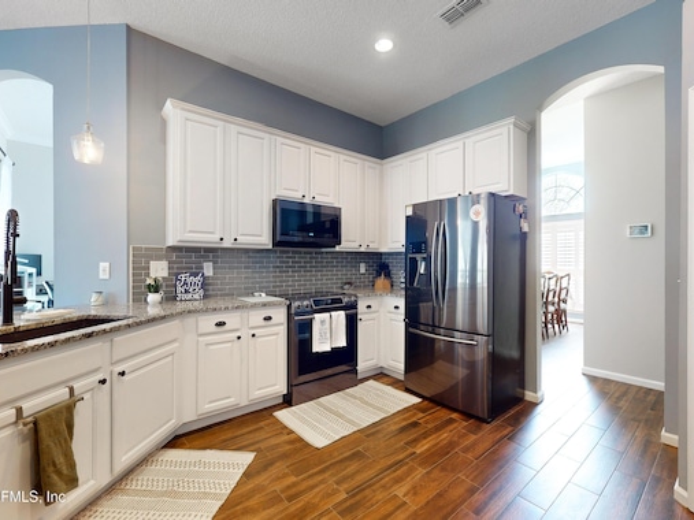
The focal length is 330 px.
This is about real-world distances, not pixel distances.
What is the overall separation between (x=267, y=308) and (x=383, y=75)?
2.64 metres

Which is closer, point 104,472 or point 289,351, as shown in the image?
point 104,472

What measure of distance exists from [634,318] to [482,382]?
2.08m

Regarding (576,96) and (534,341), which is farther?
(576,96)

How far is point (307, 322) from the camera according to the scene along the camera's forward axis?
3.08m

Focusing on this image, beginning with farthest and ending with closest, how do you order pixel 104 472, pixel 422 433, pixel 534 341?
pixel 534 341 → pixel 422 433 → pixel 104 472

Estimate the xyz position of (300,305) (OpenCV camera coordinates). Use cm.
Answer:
(-41, 42, 305)

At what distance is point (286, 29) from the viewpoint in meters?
2.79

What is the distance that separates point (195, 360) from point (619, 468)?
9.75 ft

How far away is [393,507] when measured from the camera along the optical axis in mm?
1731

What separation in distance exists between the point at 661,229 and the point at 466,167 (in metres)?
2.08

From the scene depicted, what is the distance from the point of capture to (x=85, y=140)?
2236mm

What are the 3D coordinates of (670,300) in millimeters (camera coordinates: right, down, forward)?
(2382, 298, 2231)

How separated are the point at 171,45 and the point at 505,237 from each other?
11.3 feet

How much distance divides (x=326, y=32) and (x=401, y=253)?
103 inches

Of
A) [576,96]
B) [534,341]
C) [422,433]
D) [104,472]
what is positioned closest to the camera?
[104,472]

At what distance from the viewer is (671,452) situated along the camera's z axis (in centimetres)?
208

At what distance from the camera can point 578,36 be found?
2682 mm

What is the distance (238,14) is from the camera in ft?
8.66

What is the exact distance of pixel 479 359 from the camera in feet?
8.62

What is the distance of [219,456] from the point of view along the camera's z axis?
226cm

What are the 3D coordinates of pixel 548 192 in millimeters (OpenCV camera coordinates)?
(4782, -1598, 7392)

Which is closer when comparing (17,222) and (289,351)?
(17,222)
